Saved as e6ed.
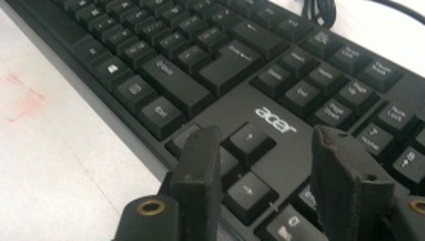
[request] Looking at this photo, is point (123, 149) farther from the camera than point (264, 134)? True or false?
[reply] true
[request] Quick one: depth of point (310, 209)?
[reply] 0.13m
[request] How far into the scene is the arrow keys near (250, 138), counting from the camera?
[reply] 0.15m
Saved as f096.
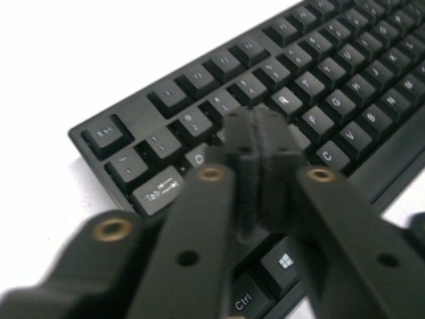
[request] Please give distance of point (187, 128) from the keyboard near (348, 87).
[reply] 0.09m
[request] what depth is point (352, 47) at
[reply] 0.17m
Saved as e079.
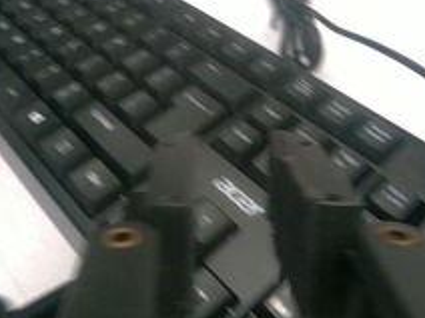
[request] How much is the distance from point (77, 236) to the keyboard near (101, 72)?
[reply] 0.08m
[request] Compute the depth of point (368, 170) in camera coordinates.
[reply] 0.17m
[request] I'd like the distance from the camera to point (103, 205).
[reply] 0.17m
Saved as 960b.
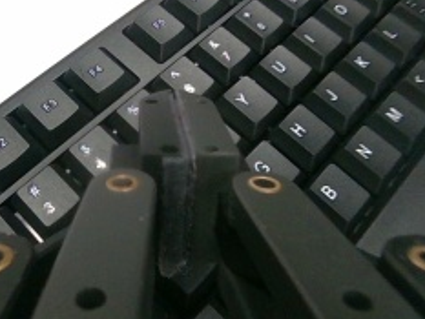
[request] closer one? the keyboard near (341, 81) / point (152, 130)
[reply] point (152, 130)
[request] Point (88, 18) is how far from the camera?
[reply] 0.16m
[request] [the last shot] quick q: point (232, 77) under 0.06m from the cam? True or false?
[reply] false
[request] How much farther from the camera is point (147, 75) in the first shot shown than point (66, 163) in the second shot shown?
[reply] 0.04m
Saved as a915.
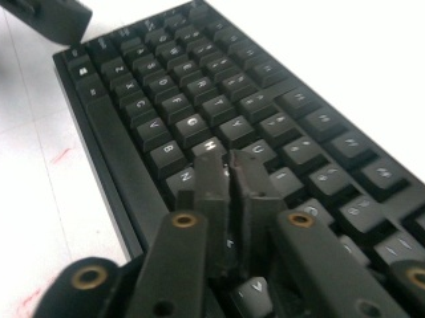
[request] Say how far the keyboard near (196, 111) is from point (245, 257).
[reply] 0.11m
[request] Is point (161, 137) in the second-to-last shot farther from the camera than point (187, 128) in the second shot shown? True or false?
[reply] false
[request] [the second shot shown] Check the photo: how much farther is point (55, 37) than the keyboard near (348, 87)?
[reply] 0.03m
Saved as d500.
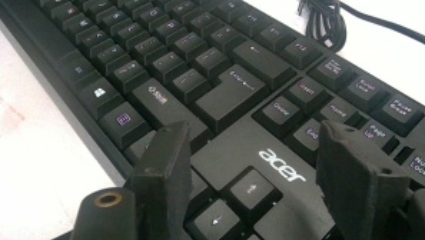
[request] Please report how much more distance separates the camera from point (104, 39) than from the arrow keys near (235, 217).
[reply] 0.07m
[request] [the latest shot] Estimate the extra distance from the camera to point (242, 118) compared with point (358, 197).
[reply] 0.08m
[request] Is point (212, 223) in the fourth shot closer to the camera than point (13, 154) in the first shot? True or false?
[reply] true
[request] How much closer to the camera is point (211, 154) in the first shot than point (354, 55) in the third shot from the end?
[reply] 0.06m
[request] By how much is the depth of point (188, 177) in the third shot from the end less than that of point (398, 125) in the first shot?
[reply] 0.06m
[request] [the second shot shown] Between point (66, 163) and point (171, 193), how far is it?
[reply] 0.06m
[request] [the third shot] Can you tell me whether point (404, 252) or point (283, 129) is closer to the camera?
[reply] point (404, 252)
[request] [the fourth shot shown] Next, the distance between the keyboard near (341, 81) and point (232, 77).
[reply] 0.04m
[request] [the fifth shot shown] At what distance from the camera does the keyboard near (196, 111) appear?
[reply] 0.17m
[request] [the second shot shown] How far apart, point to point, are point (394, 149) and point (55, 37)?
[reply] 0.22m
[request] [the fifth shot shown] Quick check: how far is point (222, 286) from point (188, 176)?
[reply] 0.05m
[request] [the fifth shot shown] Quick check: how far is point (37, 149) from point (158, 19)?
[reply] 0.13m
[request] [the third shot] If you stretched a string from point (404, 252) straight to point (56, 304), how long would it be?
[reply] 0.05m
